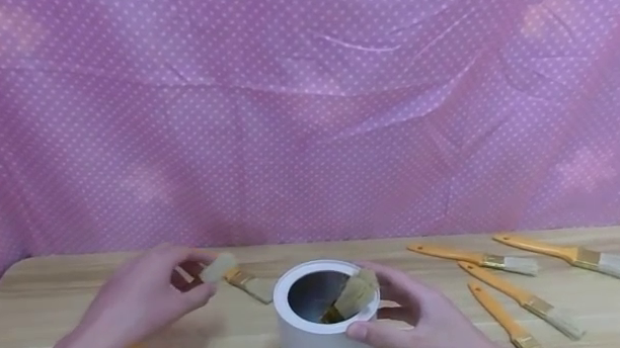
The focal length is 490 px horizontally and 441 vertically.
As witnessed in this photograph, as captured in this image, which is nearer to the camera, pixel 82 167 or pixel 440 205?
pixel 82 167

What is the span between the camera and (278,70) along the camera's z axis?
0.551m

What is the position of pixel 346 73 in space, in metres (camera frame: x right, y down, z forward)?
(0.040, -0.122, 0.547)

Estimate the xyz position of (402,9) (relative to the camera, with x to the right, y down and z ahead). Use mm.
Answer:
(94, -184, 506)

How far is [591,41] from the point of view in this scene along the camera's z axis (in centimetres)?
55.5

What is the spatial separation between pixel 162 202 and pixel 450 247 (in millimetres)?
419

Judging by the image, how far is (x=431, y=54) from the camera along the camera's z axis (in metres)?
0.543

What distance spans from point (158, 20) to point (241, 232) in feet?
1.119

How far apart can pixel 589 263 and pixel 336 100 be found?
0.435 meters

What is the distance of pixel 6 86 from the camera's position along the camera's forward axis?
1.831 ft

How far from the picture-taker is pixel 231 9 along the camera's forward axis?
1.682 ft

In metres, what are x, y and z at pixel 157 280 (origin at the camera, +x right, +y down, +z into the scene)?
(-0.136, 0.105, 0.428)

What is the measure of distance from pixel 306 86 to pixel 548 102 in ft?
0.986

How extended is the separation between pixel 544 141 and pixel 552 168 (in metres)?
0.060

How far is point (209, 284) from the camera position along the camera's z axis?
1.596 feet

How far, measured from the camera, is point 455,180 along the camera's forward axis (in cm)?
67.8

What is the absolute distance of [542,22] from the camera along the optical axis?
0.565 meters

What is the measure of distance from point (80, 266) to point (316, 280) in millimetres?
392

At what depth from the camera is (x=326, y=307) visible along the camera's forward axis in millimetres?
479
